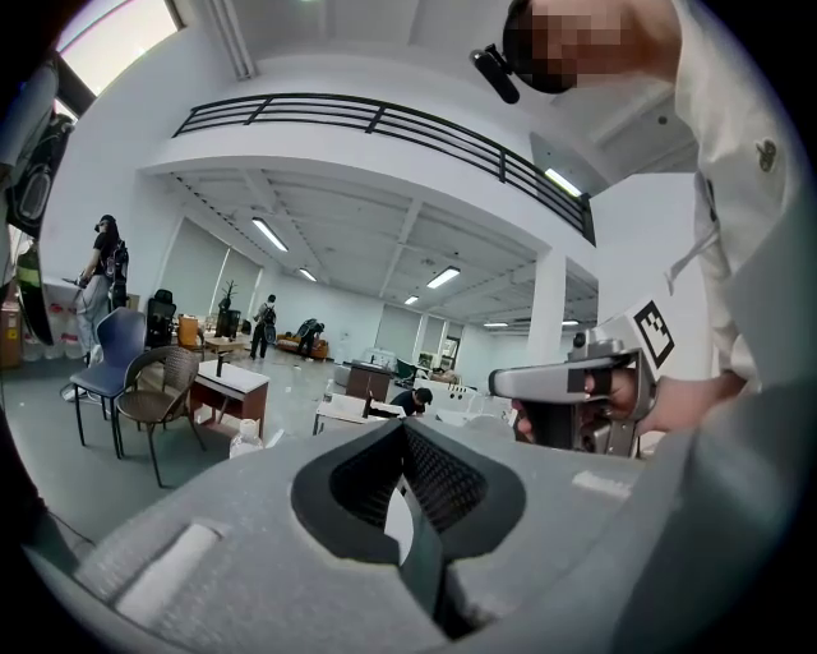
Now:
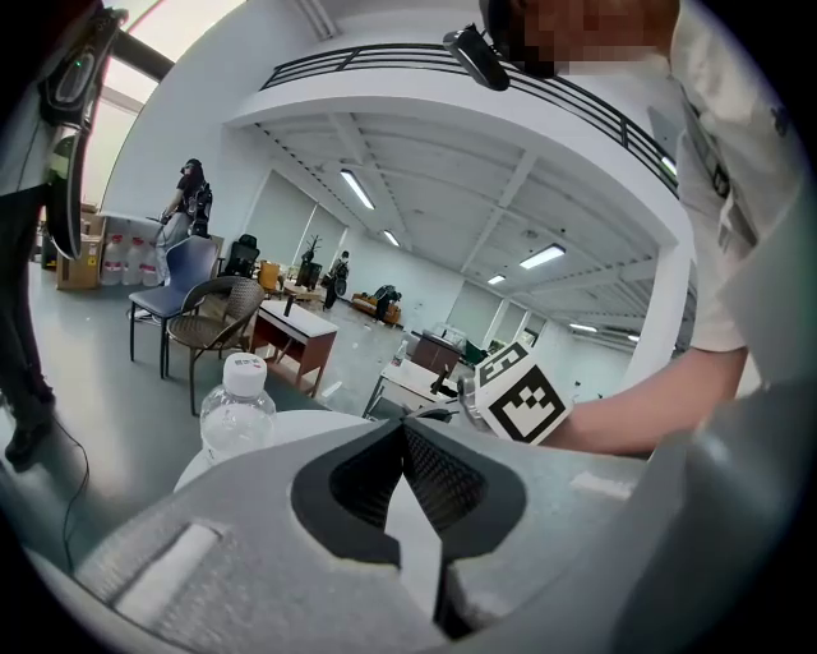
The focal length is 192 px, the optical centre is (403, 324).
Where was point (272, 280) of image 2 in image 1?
[192, 335]
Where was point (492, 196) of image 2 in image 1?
[392, 233]
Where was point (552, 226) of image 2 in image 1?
[446, 252]
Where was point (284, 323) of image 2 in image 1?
[218, 384]
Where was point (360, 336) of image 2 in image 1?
[292, 378]
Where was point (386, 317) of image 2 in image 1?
[313, 353]
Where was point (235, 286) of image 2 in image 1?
[169, 356]
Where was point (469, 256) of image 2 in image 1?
[383, 282]
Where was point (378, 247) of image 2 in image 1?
[295, 283]
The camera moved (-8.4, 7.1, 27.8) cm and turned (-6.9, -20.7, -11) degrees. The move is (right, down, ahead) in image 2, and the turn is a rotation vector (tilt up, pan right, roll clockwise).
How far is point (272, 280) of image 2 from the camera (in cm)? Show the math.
Same point in image 1: (192, 335)
Lens distortion: too large to triangulate
Estimated depth ≈ 331.6 cm
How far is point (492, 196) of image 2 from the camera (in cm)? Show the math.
Same point in image 1: (392, 233)
Lens distortion: too large to triangulate
Estimated depth ≈ 215.9 cm
